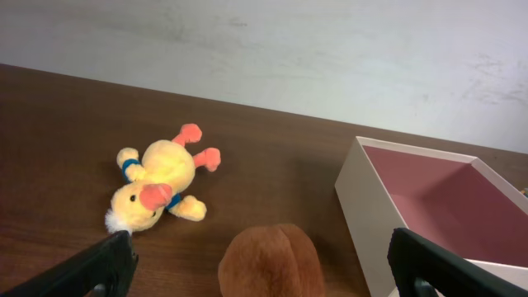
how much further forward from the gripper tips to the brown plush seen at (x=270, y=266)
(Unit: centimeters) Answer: 6.2 cm
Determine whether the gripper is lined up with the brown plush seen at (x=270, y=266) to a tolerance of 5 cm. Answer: no
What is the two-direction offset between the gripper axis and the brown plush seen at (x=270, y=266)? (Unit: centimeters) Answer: 0.4 cm to the right, 8.5 cm down
